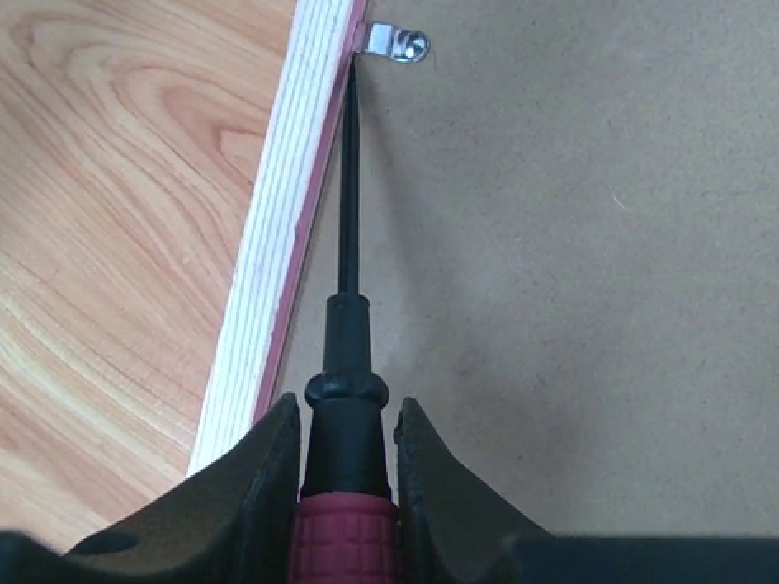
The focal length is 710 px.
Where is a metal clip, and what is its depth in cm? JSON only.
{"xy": [398, 45], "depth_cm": 17.6}
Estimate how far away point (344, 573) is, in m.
0.105
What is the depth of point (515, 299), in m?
0.171
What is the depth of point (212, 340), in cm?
20.1
